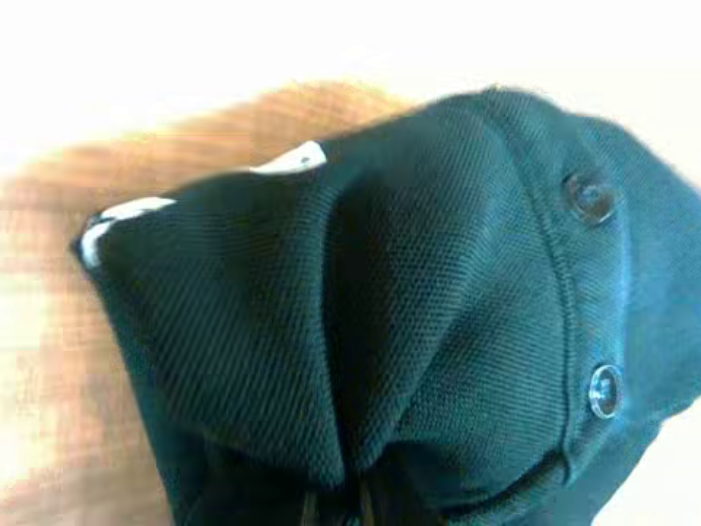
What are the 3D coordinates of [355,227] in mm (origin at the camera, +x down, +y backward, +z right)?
(-6, -84, 1)

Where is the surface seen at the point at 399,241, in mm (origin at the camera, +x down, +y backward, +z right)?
(-4, -81, 8)

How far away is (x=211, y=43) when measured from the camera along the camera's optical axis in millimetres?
93

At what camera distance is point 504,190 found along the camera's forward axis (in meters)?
0.09

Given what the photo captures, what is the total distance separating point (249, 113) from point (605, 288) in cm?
8.8

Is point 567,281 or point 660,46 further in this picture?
point 660,46

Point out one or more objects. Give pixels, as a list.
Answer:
- white label [292,158]

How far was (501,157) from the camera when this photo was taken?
0.10 meters

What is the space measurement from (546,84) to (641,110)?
0.09 metres

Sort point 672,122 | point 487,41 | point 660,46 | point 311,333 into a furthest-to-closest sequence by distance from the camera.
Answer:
point 672,122 > point 660,46 > point 487,41 > point 311,333

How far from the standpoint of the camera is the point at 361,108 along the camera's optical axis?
0.395ft

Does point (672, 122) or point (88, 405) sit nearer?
point (88, 405)

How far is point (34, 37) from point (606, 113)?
0.695ft

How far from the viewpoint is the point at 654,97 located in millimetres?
240

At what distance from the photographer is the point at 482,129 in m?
0.10

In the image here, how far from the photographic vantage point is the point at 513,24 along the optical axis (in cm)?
15.5

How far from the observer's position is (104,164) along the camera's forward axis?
0.277 feet
